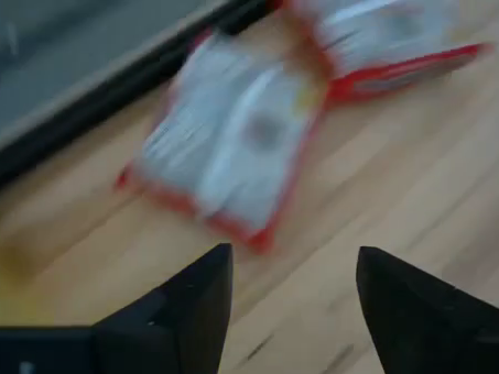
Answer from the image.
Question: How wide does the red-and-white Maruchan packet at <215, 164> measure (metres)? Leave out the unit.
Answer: 0.104

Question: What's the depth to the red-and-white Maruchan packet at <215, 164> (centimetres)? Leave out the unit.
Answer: 24.5

